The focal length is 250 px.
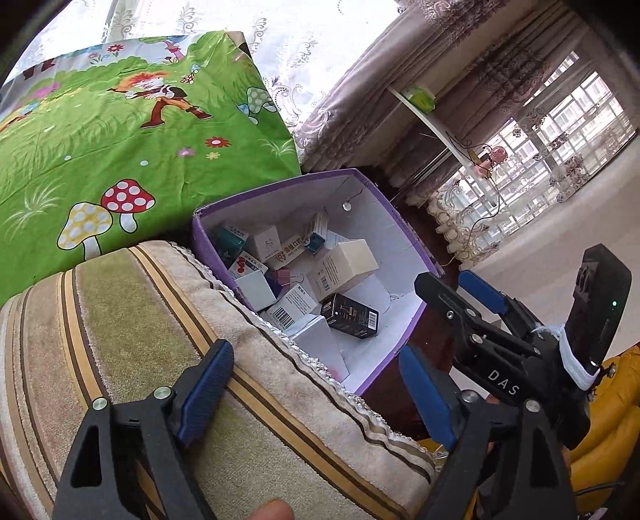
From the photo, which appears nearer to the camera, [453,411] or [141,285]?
[453,411]

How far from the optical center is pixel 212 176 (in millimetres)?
251

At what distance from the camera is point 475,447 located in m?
0.044

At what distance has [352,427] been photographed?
113mm

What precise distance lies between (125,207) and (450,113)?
65.84 inches

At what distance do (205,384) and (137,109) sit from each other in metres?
0.411

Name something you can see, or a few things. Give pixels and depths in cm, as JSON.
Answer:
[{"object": "striped cushion", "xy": [132, 320], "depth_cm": 9.7}]

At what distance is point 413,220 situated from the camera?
1.656 metres

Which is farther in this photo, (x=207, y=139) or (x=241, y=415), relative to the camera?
(x=207, y=139)

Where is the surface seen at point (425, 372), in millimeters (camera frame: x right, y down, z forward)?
(42, 36, 82)

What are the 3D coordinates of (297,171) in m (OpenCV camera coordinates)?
(-0.026, -0.151, 0.329)

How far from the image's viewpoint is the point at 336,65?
74.7 cm

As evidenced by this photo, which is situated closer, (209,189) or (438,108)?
(209,189)

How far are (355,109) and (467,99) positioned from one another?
83.2 centimetres

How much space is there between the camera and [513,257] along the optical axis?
1.188 metres

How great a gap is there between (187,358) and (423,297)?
5.71 inches

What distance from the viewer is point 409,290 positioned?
16.98 inches

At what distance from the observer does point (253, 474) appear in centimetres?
6.9
